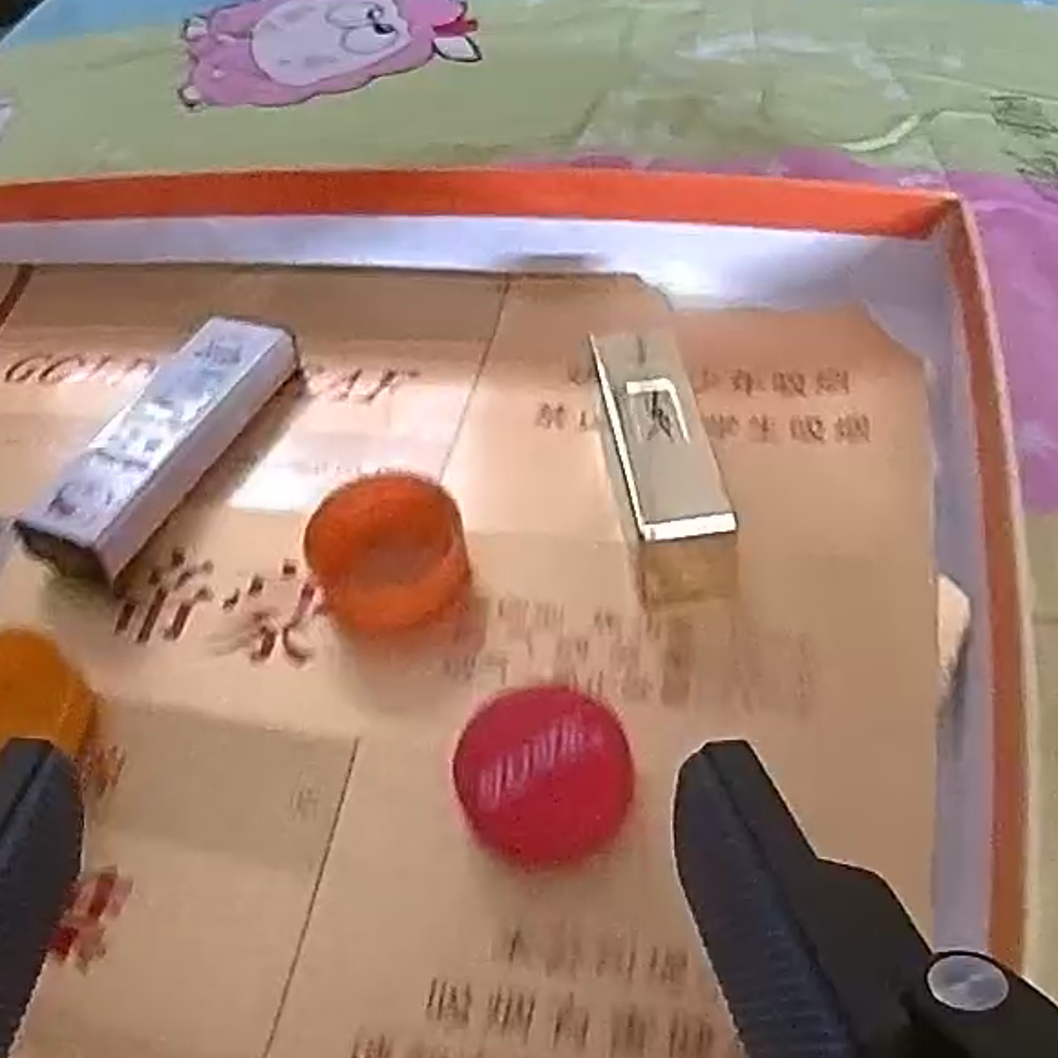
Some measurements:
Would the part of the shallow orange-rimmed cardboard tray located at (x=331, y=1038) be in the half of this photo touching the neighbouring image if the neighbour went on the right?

No

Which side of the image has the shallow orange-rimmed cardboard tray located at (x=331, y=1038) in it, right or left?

Left

